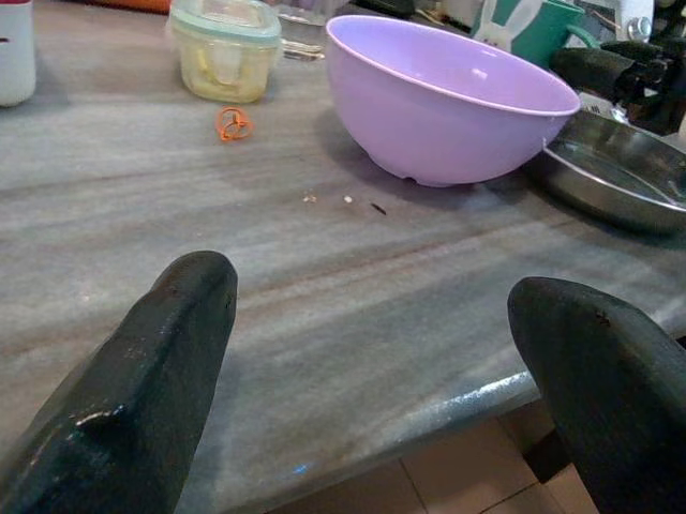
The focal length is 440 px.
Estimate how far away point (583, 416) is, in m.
0.08
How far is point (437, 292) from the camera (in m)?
0.19
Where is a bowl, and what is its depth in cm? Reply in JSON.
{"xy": [450, 95], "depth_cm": 19.0}
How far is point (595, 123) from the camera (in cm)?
35.6
